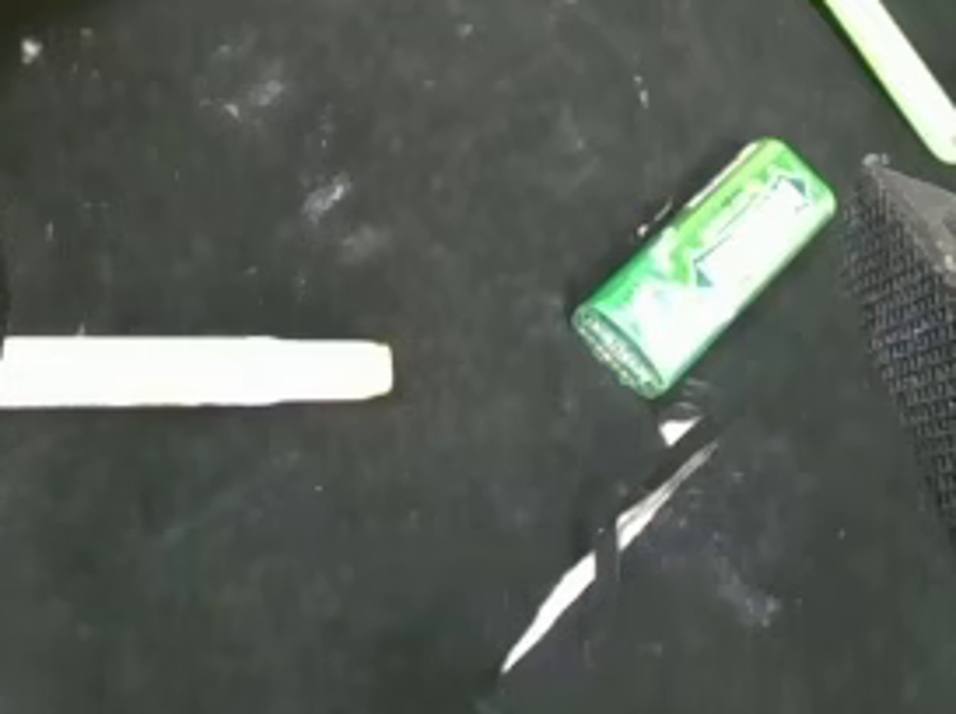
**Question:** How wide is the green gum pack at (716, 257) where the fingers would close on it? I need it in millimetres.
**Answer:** 31 millimetres

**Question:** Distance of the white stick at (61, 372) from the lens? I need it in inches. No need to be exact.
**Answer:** 11 inches

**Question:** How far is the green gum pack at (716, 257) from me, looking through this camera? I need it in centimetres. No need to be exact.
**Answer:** 31 centimetres

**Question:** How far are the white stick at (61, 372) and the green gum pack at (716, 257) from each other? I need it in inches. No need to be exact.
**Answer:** 7 inches

